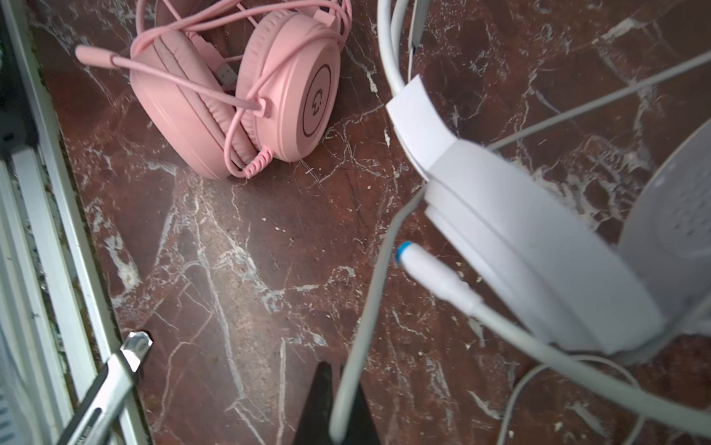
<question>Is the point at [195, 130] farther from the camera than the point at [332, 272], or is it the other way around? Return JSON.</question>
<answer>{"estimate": "point at [332, 272]"}</answer>
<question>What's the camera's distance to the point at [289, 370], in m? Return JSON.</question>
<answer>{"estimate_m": 0.256}</answer>
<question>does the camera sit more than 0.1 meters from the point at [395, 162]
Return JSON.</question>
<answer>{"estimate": true}</answer>
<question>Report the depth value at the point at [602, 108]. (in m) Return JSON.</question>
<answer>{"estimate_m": 0.284}</answer>
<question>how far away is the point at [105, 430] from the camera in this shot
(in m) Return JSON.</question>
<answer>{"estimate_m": 0.233}</answer>
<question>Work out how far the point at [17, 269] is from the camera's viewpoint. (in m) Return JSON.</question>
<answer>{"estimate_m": 0.246}</answer>
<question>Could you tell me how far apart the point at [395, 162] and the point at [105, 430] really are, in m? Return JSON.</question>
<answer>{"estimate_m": 0.337}</answer>
